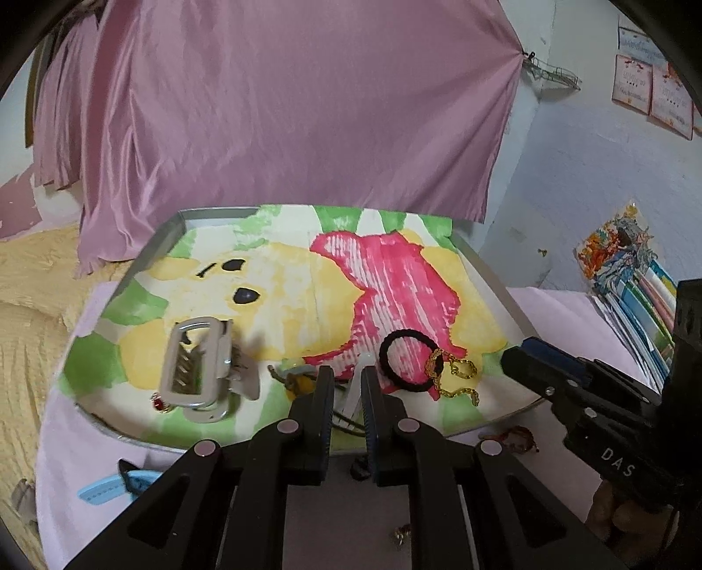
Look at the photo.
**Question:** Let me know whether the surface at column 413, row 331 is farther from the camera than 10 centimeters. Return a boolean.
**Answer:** True

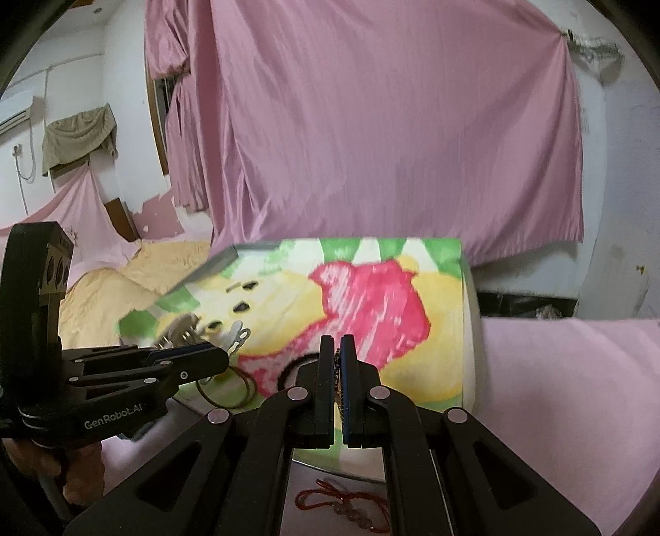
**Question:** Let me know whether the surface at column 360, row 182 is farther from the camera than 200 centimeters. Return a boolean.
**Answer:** False

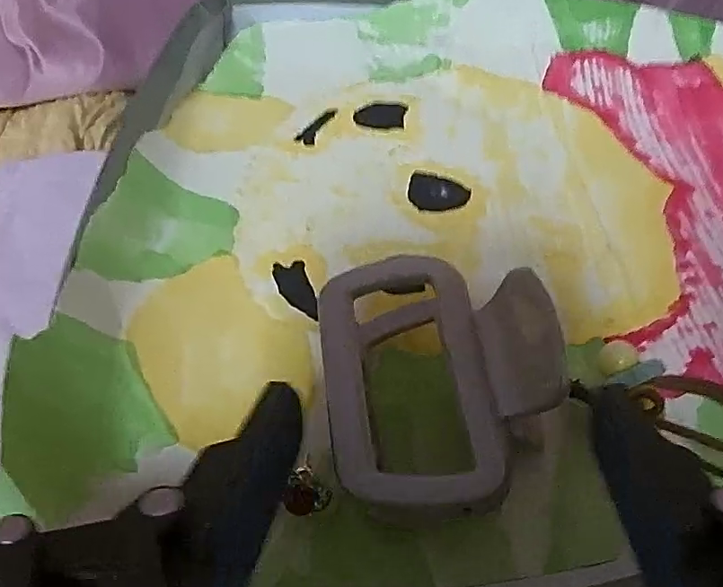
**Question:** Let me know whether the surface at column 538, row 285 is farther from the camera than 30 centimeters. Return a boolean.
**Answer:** False

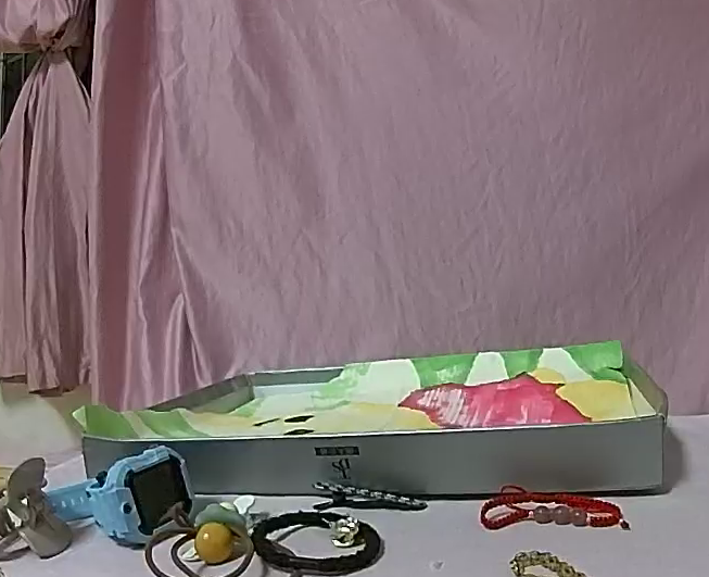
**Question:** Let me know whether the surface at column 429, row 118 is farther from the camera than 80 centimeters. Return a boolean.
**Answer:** True

